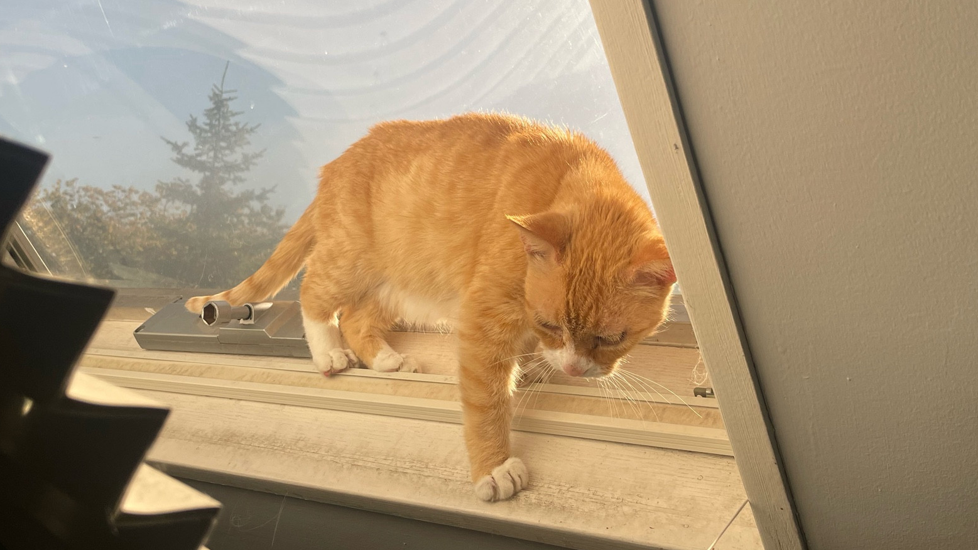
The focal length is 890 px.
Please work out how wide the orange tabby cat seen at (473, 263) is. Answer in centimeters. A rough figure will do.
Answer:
Measured across, the orange tabby cat seen at (473, 263) comes to 40 cm.
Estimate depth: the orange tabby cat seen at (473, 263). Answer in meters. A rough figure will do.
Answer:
The distance between the lens and the orange tabby cat seen at (473, 263) is 0.75 m.
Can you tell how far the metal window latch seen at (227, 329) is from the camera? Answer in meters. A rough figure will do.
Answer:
The metal window latch seen at (227, 329) sits 0.77 m from the camera.
